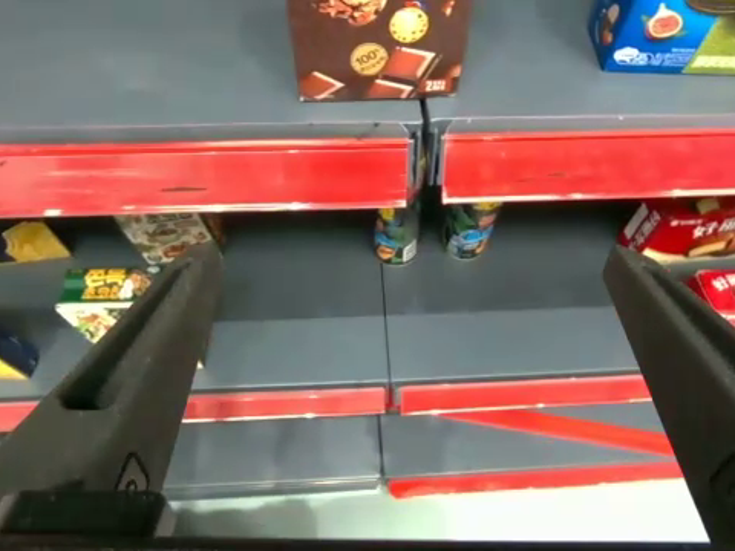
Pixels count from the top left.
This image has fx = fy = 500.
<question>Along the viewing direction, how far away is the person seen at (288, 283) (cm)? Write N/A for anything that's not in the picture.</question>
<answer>N/A</answer>
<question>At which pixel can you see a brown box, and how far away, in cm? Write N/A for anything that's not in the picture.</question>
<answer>(380, 46), 27.2 centimeters</answer>
